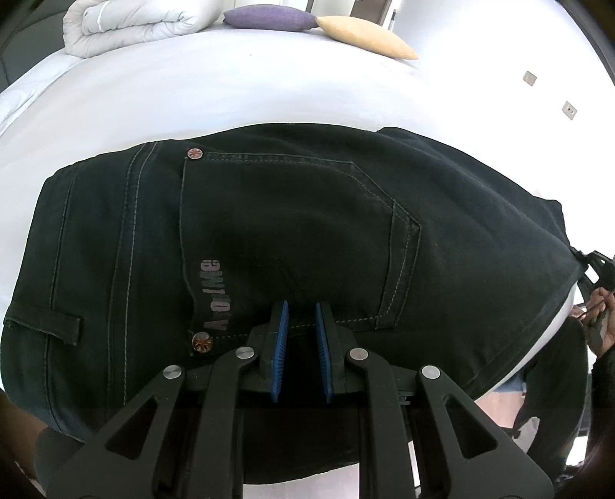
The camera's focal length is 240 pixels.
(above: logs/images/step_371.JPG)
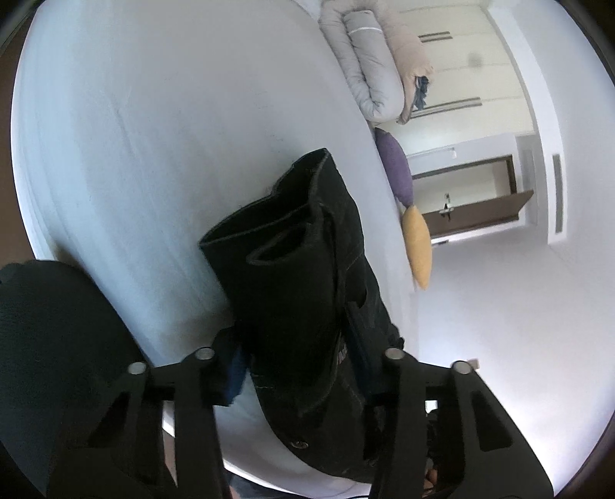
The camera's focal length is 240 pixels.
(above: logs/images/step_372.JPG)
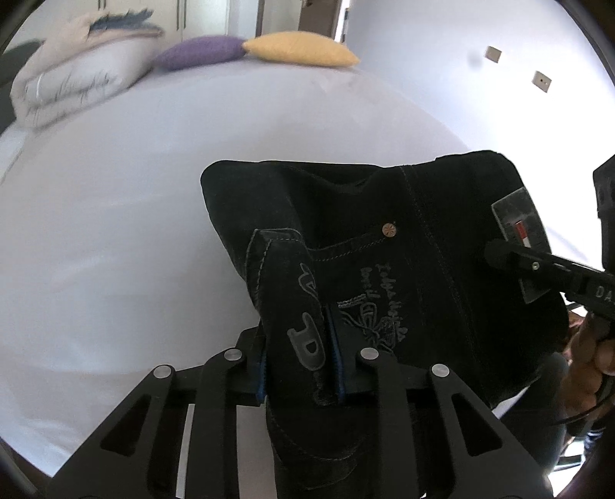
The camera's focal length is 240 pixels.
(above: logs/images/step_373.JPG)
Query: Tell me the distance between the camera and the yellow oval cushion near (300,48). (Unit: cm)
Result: 66.2 cm
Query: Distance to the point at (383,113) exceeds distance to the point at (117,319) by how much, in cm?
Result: 35.8 cm
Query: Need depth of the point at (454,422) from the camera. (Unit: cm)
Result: 4.4 cm
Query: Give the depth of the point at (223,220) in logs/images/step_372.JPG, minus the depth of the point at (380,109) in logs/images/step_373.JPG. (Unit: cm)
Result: -43.7 cm
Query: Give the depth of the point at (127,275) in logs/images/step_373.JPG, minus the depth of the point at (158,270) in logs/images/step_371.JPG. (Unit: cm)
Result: 10.6 cm
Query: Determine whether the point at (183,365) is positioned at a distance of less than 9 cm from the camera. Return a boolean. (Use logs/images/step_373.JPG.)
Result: False
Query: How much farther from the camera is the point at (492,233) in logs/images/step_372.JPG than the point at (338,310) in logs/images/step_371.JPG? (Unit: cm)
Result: 275.1 cm
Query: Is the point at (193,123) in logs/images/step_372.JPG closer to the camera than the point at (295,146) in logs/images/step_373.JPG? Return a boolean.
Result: True
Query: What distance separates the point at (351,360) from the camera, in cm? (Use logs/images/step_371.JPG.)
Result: 7.7 cm
